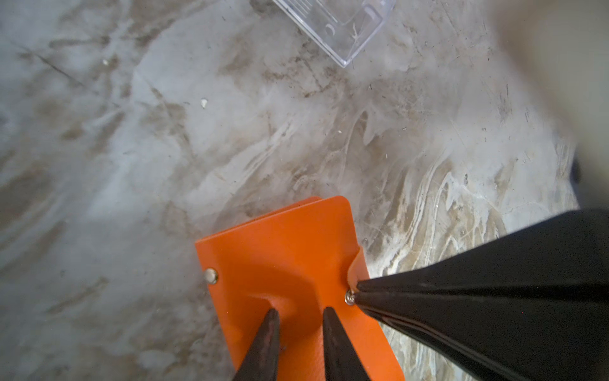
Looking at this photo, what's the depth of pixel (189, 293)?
3.7in.

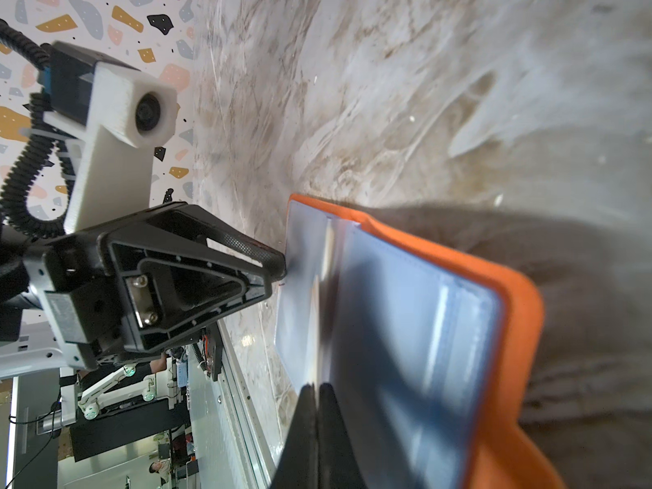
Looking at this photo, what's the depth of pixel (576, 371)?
2.4in.

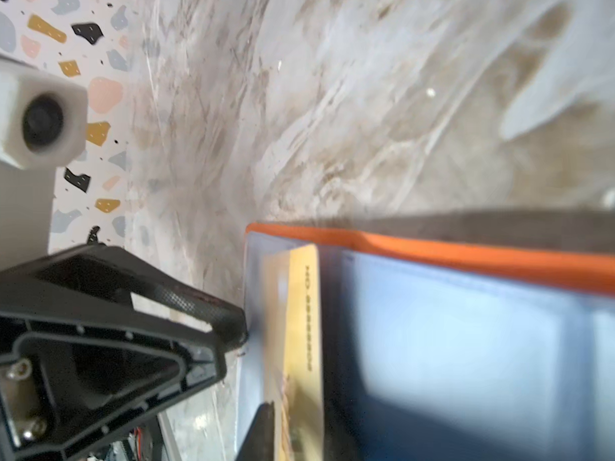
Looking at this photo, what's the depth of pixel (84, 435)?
4.6in.

